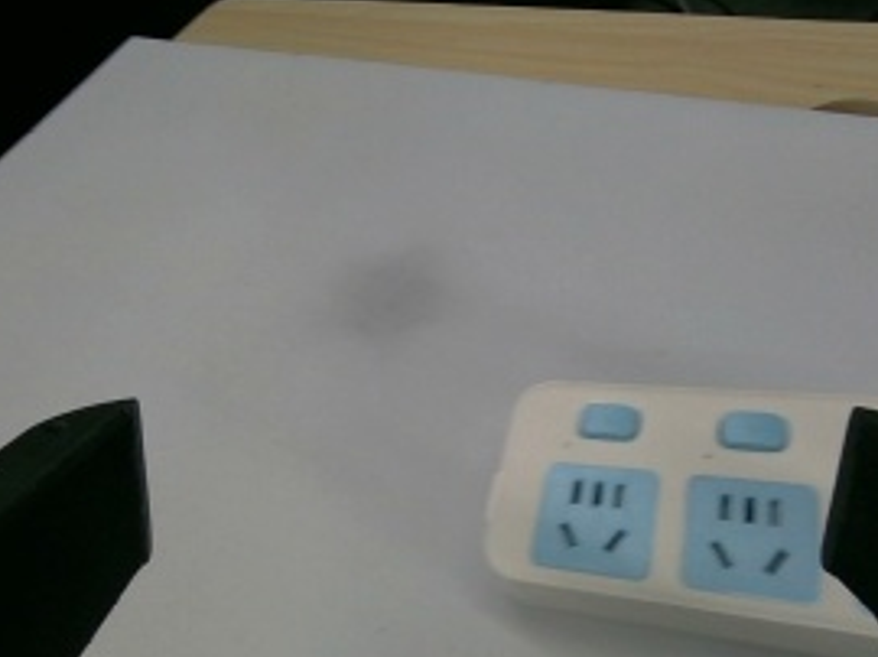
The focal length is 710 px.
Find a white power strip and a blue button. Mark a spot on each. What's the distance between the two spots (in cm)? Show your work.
White power strip: pixel (665, 482), depth ≈ 20.8 cm
Blue button: pixel (612, 421), depth ≈ 22.3 cm
Difference in the image plane ≈ 2.1 cm
Depth difference = 22.3 - 20.8 = 1.5 cm
Straight-line distance = √(difference in the image plane² + depth difference²) = √(2.1² + 1.5²) = 2.6 cm
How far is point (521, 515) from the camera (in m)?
0.217
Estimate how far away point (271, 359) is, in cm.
33.0
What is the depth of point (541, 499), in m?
0.217
